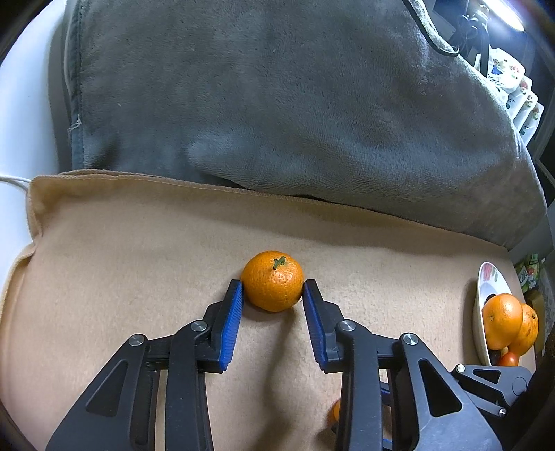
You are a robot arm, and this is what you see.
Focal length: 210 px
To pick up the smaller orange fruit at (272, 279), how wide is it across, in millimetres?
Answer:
34 mm.
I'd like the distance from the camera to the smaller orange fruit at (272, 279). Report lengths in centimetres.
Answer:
10.9 cm.
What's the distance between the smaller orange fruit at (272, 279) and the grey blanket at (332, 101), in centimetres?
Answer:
10.6 cm.
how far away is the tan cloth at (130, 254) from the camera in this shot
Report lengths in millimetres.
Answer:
119 mm.
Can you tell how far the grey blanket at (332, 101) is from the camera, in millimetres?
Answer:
104 mm.
